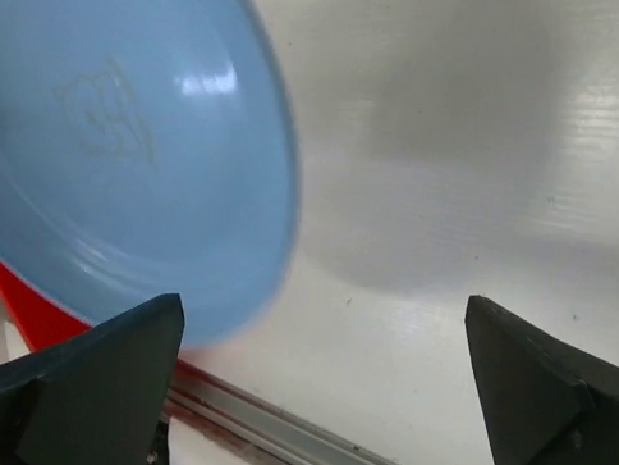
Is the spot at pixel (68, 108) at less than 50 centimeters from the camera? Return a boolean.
True

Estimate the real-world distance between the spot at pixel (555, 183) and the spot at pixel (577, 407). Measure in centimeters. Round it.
My estimate is 20 centimeters.

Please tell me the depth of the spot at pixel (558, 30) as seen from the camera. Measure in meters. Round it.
It's roughly 0.24 meters from the lens.

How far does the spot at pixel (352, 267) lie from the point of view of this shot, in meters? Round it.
I'd say 0.34 meters.

